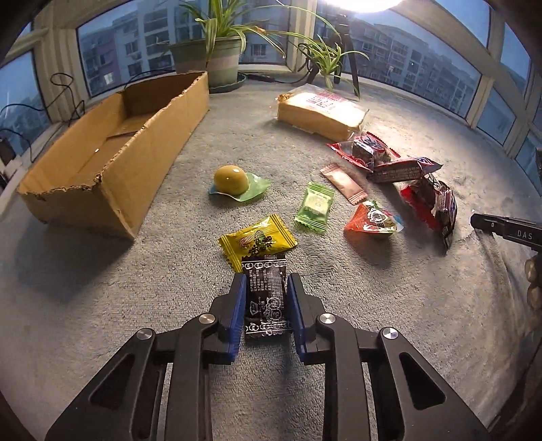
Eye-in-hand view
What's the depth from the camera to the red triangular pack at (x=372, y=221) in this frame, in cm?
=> Roughly 14.4 cm.
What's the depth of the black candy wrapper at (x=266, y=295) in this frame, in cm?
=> Roughly 11.6 cm.
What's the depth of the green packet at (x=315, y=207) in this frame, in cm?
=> Roughly 16.5 cm.
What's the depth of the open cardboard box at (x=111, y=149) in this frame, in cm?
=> Roughly 21.4 cm.
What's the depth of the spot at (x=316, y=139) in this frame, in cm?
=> Roughly 24.0 cm.
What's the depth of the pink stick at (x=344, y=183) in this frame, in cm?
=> Roughly 18.4 cm.
